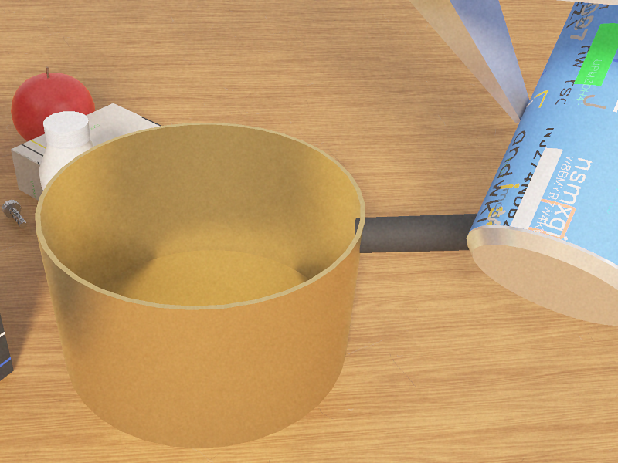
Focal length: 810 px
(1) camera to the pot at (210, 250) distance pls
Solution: approximately 25.2 inches
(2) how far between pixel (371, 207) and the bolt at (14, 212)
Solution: approximately 11.7 inches
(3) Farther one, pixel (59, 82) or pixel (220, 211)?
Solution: pixel (59, 82)
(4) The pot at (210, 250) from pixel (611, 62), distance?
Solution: approximately 16.5 inches
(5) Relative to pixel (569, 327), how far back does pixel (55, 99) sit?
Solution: approximately 4.7 inches
